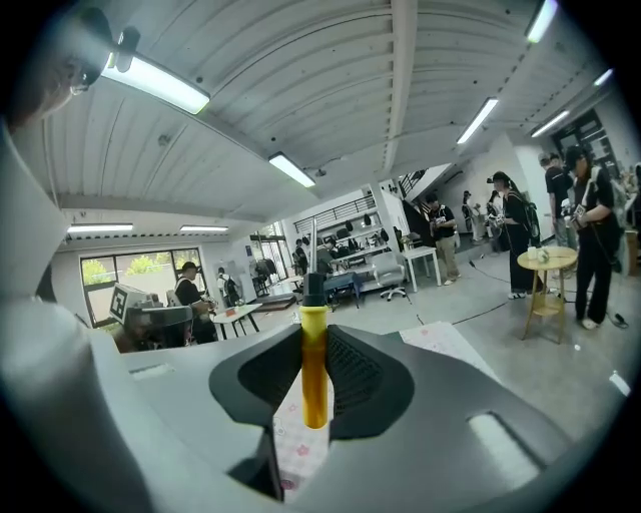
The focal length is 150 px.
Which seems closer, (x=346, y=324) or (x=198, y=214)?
(x=346, y=324)

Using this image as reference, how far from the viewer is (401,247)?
3.483m

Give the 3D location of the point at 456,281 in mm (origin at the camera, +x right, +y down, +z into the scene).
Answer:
(2670, 527, 2255)

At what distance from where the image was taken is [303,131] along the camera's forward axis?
170.9cm

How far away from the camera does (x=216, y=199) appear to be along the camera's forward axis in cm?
267.5

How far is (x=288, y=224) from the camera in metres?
5.471

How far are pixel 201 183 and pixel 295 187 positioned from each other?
197.3 cm

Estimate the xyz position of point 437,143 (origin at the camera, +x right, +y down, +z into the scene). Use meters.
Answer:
(2.615, -2.370, 2.314)

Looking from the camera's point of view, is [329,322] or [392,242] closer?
[329,322]

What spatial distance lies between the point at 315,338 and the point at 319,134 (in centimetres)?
247.5

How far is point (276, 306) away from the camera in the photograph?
4376mm

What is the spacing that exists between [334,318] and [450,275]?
2.464 meters

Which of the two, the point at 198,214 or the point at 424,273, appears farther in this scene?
the point at 424,273

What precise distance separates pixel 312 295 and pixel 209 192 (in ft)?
10.423

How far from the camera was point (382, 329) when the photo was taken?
1892 mm

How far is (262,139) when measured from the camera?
164.8 centimetres

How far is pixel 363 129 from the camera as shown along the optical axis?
1870mm
